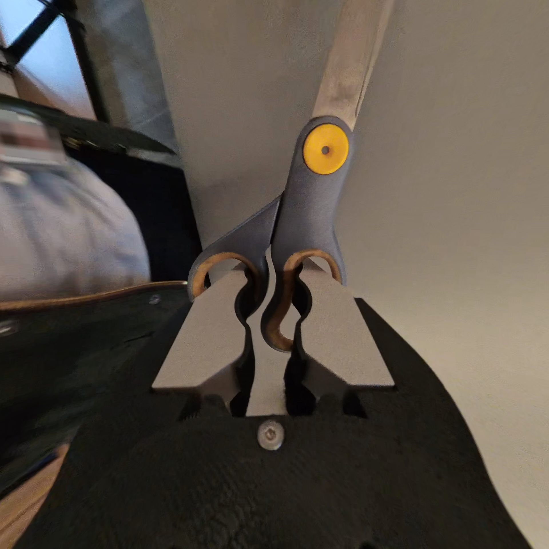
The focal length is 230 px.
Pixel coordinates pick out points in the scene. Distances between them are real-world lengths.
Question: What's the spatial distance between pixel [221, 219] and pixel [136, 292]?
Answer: Approx. 6.3 in.

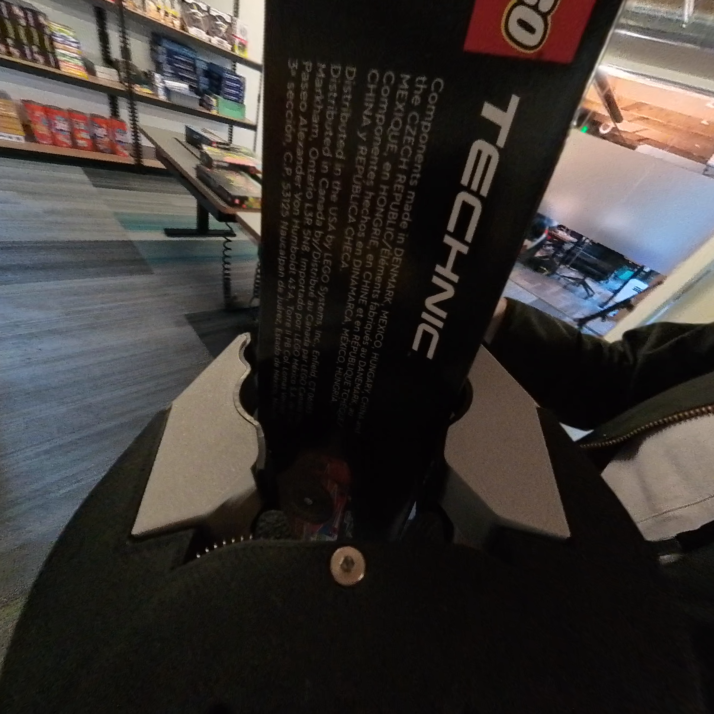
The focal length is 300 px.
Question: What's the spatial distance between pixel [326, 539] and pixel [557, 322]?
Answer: Approx. 14.1 in.

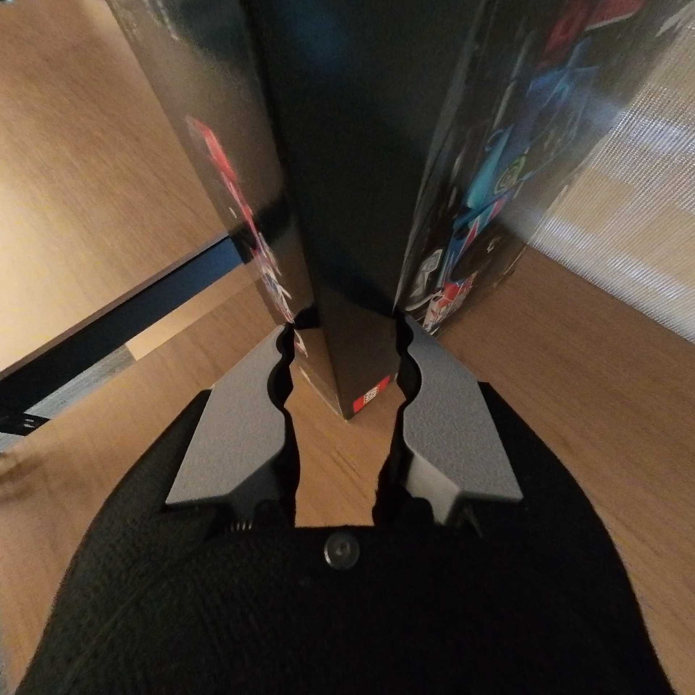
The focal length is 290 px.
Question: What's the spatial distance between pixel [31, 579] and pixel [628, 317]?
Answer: Approx. 23.4 in.

